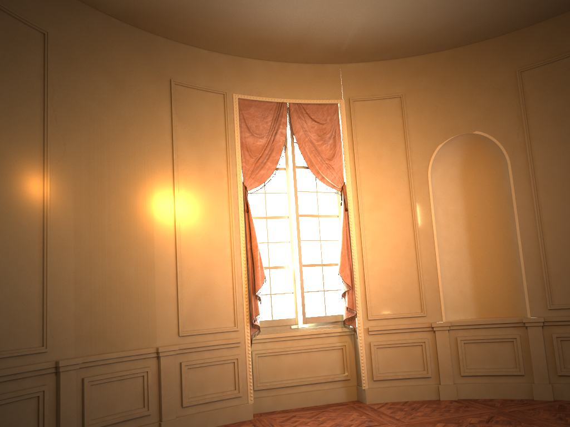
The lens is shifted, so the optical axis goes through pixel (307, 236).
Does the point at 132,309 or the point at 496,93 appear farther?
the point at 496,93

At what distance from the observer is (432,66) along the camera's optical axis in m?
6.26

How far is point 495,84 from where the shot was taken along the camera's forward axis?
19.5 feet

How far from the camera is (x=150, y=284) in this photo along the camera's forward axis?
4970mm

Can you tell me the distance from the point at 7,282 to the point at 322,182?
3586 millimetres

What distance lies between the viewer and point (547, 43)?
5.66 m

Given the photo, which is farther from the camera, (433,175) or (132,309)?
(433,175)

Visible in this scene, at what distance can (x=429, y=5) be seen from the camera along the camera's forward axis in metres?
5.24

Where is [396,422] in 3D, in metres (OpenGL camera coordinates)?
(0.87, -1.83, -4.85)

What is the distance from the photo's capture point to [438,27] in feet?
18.7

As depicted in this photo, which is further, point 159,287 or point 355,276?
point 355,276

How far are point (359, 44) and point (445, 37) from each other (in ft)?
3.40

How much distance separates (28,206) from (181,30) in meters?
2.59

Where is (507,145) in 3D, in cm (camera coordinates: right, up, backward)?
(236, 107, -582)

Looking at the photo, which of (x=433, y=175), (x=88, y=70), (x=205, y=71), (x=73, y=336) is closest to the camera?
(x=73, y=336)

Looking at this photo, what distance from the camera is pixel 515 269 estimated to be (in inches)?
231

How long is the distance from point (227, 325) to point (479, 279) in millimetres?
3178

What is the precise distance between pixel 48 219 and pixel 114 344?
1.29 metres

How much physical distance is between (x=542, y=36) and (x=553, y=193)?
6.03 feet

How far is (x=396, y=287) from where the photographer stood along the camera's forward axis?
19.7 ft

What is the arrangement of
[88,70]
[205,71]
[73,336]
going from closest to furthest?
[73,336], [88,70], [205,71]

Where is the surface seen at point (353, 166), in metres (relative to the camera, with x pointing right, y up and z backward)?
(0.58, 0.88, -6.21)

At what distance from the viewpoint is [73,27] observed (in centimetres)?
467
